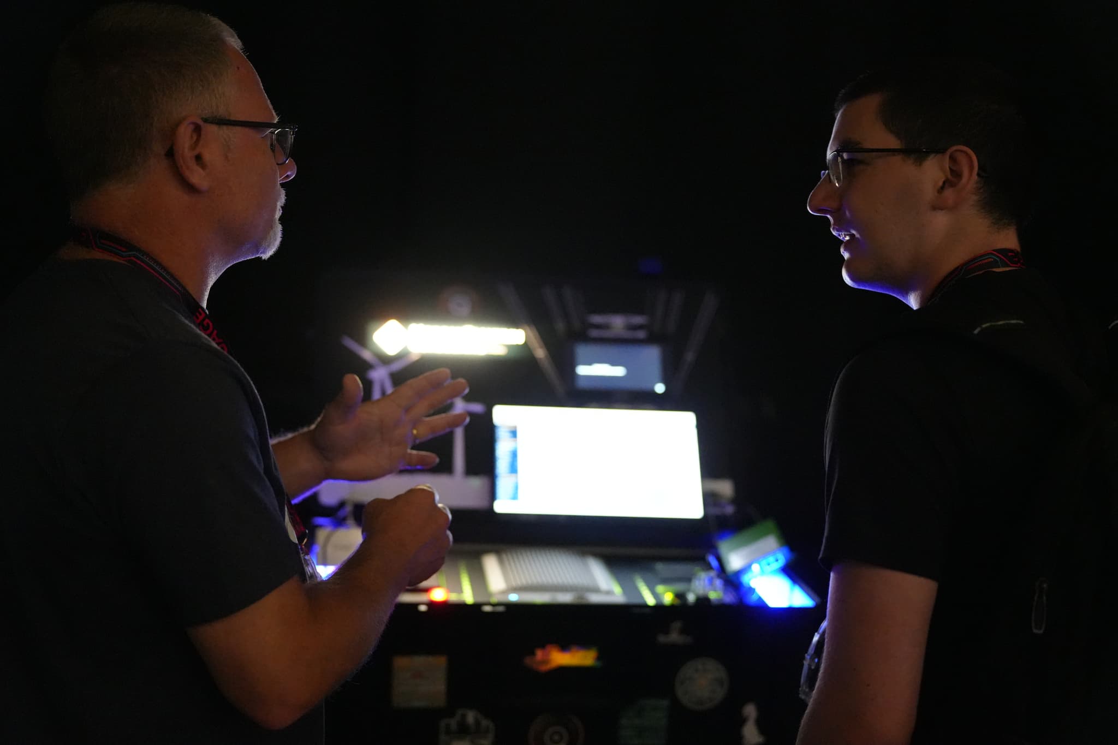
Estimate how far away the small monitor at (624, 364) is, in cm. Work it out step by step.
Edges: (574, 367), (663, 369)
Real size ≈ 23.8 cm
Size in the image = √((663 - 574)² + (369 - 367)²) = 89 px
Focal length ≈ 910 px
Depth = focal length × real size / size in the image = 910 × 23.8 / 89 = 243.3 cm
